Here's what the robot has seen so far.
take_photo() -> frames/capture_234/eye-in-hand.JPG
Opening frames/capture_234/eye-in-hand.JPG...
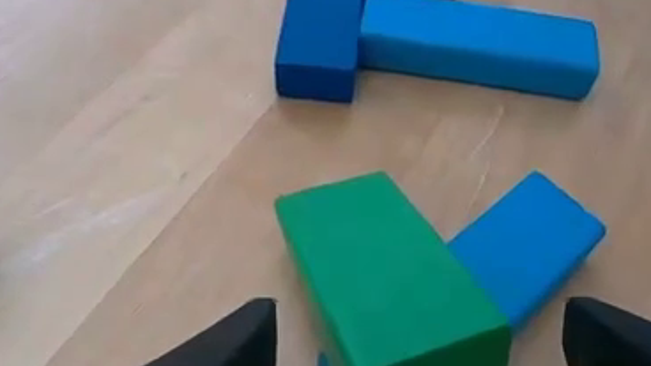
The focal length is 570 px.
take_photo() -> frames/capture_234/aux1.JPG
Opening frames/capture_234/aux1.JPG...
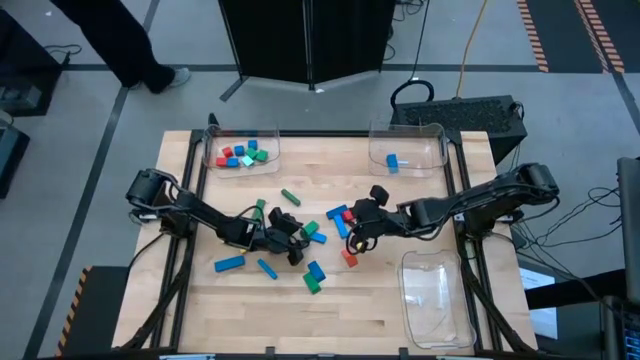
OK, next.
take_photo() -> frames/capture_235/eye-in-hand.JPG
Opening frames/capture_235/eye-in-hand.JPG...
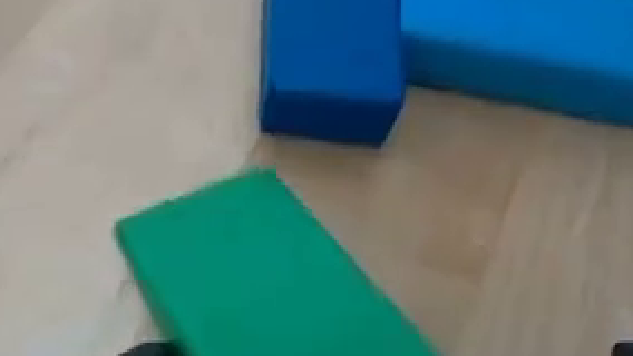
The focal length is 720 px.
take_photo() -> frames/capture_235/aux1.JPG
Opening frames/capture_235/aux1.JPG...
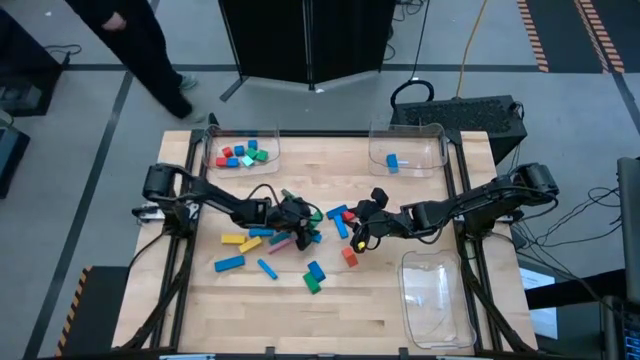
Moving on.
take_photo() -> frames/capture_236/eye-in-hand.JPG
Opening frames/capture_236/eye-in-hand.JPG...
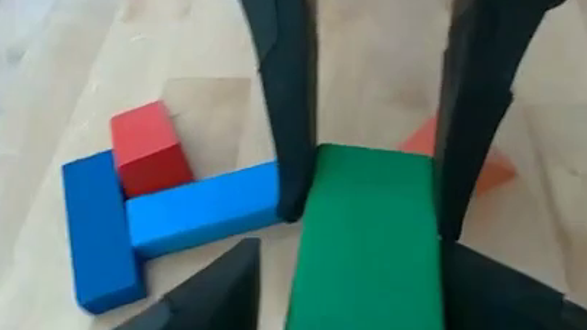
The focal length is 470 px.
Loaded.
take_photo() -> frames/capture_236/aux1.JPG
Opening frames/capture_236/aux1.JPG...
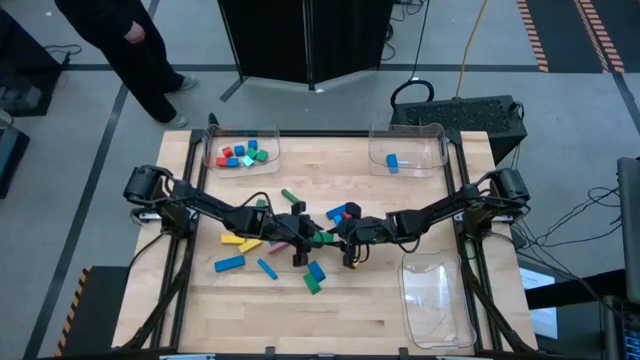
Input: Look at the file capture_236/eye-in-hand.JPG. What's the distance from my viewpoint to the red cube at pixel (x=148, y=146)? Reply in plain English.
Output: Measured from the camera, the red cube at pixel (x=148, y=146) is 207 millimeters away.
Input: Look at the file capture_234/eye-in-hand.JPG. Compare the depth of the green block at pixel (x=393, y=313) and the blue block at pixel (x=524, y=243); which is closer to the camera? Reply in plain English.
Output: Of the blue block at pixel (x=524, y=243) and the green block at pixel (x=393, y=313), the one nearer the lens is the green block.
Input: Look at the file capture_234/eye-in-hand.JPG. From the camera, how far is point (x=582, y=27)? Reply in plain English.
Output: The depth at point (x=582, y=27) is 186 millimeters.
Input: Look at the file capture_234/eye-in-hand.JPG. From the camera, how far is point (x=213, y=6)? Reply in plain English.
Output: The camera is separated from point (x=213, y=6) by 208 millimeters.
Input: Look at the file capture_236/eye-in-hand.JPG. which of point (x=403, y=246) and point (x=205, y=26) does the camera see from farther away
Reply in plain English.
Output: Comparing point (x=205, y=26) and point (x=403, y=246), the more distant object is point (x=205, y=26).
